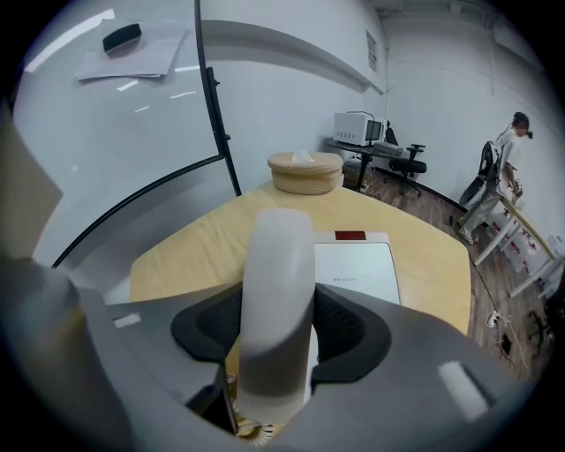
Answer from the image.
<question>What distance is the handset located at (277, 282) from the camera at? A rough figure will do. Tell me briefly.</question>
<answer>The handset located at (277, 282) is at a depth of 8 centimeters.</answer>
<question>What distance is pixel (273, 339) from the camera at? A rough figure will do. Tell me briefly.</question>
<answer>Pixel (273, 339) is at a depth of 7 centimeters.</answer>
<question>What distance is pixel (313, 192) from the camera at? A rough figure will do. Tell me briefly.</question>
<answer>Pixel (313, 192) is at a depth of 35 centimeters.</answer>
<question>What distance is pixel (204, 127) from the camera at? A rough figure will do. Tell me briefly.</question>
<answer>Pixel (204, 127) is at a depth of 35 centimeters.</answer>
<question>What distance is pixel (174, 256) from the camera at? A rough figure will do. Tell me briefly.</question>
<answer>Pixel (174, 256) is at a depth of 25 centimeters.</answer>
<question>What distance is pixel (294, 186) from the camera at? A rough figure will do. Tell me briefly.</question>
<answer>Pixel (294, 186) is at a depth of 36 centimeters.</answer>
